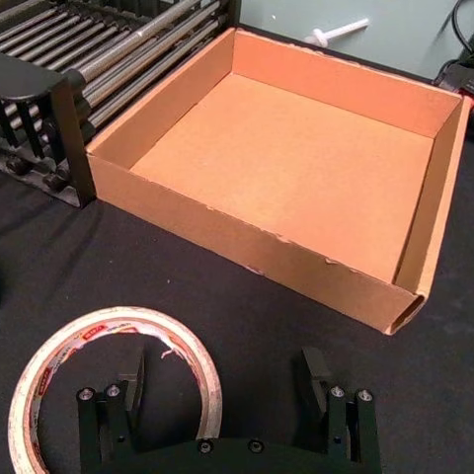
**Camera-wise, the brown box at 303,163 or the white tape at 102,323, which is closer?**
The white tape is closer.

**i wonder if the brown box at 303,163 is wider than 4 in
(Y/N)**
Y

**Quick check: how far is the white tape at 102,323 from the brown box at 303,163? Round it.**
About 0.18 m.

